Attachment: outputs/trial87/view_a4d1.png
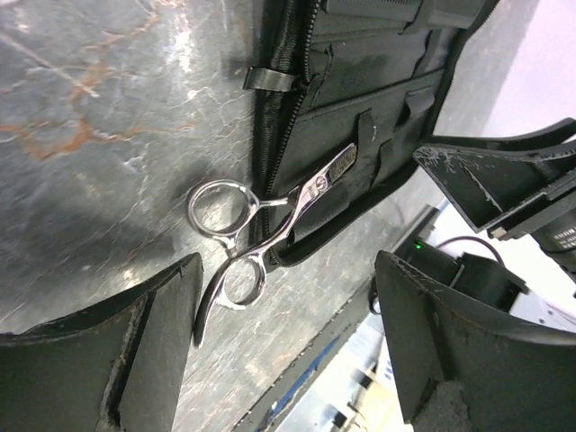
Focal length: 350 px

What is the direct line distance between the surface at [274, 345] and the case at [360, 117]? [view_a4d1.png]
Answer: 19.5 centimeters
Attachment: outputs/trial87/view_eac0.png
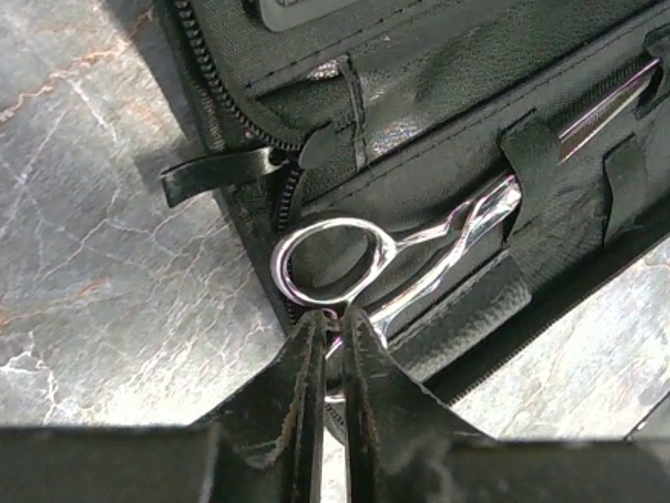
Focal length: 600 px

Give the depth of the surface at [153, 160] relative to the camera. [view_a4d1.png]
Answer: 12.0 centimeters
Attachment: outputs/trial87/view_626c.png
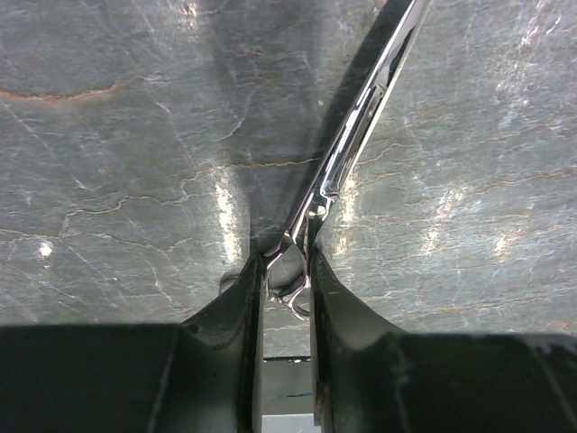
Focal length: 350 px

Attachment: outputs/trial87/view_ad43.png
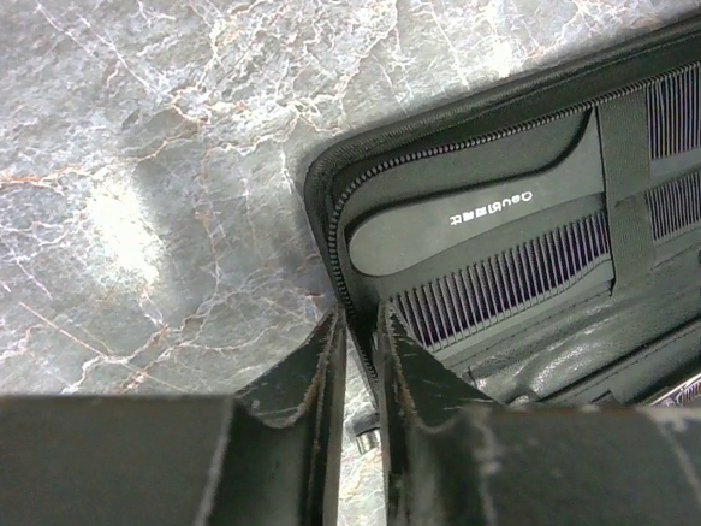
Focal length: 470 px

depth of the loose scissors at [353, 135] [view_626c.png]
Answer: 10.3 centimeters
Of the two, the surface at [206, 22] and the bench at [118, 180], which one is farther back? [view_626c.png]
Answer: the bench at [118, 180]
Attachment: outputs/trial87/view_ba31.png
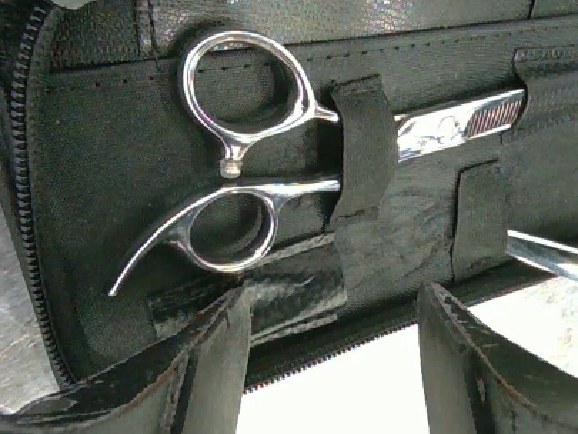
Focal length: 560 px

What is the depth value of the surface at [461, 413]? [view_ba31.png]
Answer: 9.3 centimeters
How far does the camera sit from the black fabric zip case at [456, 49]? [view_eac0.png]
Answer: 14.7 centimeters
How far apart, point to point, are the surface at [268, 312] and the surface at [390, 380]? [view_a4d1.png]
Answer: 74.5 centimeters
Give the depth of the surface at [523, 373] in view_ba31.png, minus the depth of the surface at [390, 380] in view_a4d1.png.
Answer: -78.4 centimeters
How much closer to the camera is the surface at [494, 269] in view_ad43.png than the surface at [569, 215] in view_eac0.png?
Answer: 4.5 centimeters
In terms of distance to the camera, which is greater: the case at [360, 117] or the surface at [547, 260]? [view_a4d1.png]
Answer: the surface at [547, 260]
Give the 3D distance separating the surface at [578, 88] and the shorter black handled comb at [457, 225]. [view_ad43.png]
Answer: 6.1 centimeters
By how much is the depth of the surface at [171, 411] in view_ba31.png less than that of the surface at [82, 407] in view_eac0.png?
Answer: 5.7 centimeters
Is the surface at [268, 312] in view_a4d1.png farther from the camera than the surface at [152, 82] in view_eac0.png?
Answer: yes
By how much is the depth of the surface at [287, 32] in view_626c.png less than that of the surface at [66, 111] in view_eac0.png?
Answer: 2.8 centimeters
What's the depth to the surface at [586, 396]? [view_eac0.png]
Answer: 29.6 centimeters
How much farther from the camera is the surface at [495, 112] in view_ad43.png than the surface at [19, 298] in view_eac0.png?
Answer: 2.5 centimeters
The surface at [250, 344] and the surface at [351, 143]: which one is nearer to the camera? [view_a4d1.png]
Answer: the surface at [351, 143]
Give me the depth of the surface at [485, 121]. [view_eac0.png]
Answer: 16.3 centimeters
